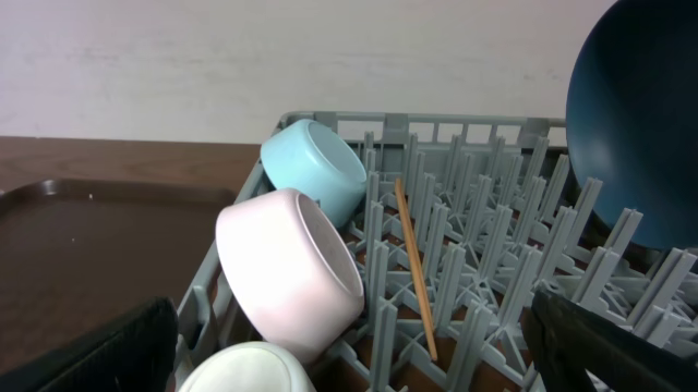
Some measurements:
Q1. How far in the gripper's pointing direction does the grey plastic dishwasher rack near (458,123) lie beyond the fingertips? In m, please.
A1. 0.404 meters

Q2. what sideways move puts the gripper in line with the grey plastic dishwasher rack near (458,123)? In m, please.
A2. 0.150 meters to the right

